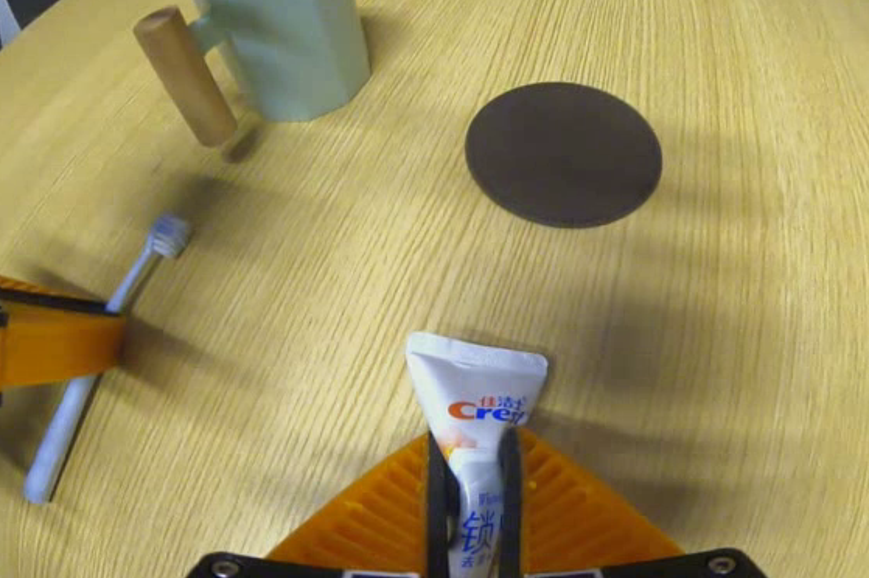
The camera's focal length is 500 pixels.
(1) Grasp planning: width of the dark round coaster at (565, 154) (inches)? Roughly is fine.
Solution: approx. 3 inches
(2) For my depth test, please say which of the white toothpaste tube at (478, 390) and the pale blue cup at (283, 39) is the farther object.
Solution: the pale blue cup
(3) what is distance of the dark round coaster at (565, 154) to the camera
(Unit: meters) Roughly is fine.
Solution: approx. 0.20 meters
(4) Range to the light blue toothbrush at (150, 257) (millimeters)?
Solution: approx. 178 millimeters
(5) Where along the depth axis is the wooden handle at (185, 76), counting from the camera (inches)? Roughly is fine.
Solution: approx. 6 inches
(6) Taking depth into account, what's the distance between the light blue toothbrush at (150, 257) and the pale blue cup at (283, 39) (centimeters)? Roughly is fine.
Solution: approx. 12 centimeters
